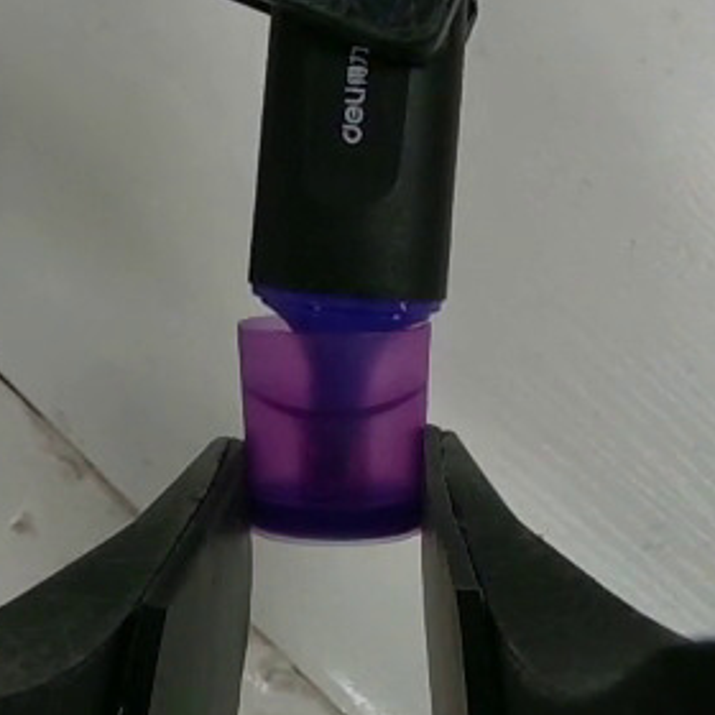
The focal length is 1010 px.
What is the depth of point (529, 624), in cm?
8.0
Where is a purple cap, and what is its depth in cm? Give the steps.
Location: (333, 397)
Edge pixels: (325, 540), (335, 334)
Size in the image = √((335 - 325)² + (540 - 334)²) = 206 px
True size ≈ 2.9 cm
Distance from the camera = focal length · true size / size in the image = 1010 · 2.9 / 206 = 14.2 cm
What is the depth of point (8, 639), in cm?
7.7
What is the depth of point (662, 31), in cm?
28.0
